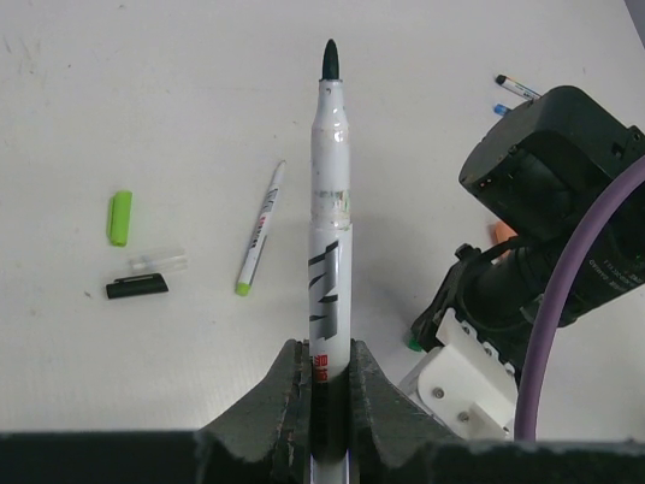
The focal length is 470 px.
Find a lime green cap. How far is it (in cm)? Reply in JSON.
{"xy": [119, 211], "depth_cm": 34.7}
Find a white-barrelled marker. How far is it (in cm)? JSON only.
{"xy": [330, 151], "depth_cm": 9.5}
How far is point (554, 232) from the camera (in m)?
0.249
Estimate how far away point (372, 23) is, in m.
0.510
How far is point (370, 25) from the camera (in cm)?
50.9
